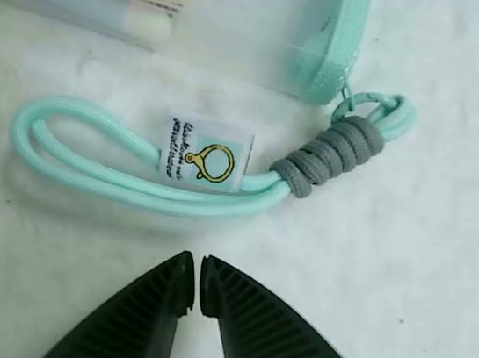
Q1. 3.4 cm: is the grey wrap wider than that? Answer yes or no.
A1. No

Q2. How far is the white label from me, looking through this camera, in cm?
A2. ~14.4 cm

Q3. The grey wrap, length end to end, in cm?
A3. ~3.6 cm

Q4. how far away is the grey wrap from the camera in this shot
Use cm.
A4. ~14.2 cm

